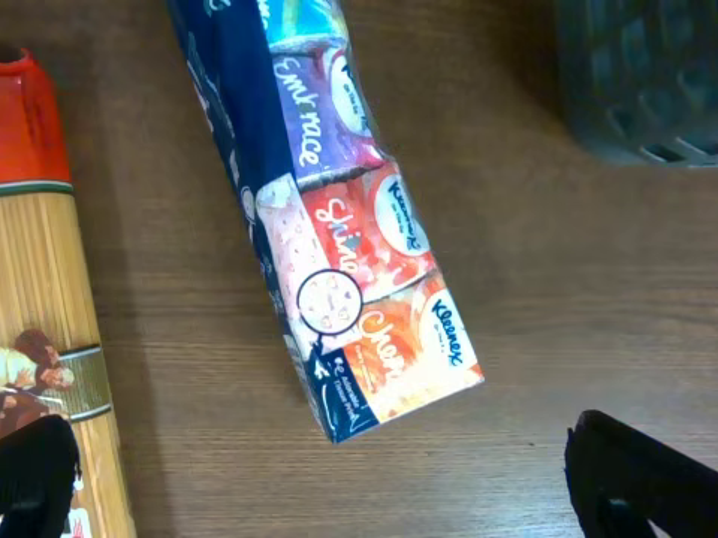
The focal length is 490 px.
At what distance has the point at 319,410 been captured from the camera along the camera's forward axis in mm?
206

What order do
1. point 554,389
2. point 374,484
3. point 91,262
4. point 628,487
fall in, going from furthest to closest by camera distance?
point 554,389 > point 374,484 > point 91,262 > point 628,487

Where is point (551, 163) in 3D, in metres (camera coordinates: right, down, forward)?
(0.111, -0.061, 0.288)

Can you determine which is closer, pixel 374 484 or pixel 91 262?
pixel 91 262

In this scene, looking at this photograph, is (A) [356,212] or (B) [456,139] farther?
(B) [456,139]

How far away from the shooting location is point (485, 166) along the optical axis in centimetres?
28.0

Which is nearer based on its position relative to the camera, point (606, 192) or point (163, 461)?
point (163, 461)

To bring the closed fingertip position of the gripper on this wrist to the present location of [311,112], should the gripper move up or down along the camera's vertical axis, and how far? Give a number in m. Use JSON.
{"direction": "up", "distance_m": 0.097}

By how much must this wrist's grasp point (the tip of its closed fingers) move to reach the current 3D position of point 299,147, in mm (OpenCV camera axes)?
(-18, -83, 99)

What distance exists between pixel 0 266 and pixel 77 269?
3.0 centimetres

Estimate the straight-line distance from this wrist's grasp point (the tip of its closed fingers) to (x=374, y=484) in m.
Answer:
0.185

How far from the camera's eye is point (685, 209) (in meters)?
0.305

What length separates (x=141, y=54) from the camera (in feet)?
0.806

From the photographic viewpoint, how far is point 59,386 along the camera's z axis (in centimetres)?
20.5

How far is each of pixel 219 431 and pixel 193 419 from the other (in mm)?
14

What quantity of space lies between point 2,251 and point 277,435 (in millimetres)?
155

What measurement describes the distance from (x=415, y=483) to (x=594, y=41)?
24.3 centimetres

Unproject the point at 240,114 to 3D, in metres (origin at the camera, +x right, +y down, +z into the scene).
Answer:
(-0.049, -0.064, 0.197)

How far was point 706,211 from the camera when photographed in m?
0.307

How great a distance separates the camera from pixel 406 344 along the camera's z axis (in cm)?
20.5

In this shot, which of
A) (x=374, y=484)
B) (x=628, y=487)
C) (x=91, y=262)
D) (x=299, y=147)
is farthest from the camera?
(x=374, y=484)

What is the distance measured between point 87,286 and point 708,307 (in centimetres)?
35.0

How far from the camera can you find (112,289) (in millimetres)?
238

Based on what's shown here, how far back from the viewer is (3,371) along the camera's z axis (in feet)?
0.654

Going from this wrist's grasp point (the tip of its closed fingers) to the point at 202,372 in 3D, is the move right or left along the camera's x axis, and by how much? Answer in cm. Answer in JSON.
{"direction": "left", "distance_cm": 7.4}

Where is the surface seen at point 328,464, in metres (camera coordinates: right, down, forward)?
(-0.017, 0.103, 0.256)
